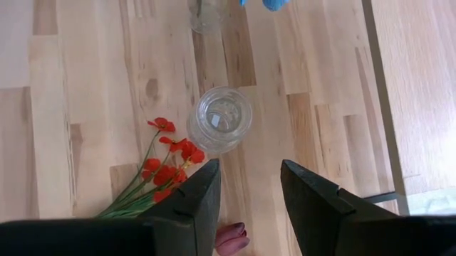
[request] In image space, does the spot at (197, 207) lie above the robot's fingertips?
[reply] no
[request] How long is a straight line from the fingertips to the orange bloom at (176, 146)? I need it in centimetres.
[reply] 22.2
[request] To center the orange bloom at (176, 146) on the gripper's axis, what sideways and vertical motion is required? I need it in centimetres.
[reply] 8.7 left / 7.7 down
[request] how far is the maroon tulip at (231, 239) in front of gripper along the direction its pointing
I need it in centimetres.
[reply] 13.1
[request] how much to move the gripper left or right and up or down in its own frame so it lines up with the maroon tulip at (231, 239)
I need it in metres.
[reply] 0.012 left / 0.182 down
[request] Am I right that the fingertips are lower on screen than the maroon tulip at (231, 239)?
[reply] no
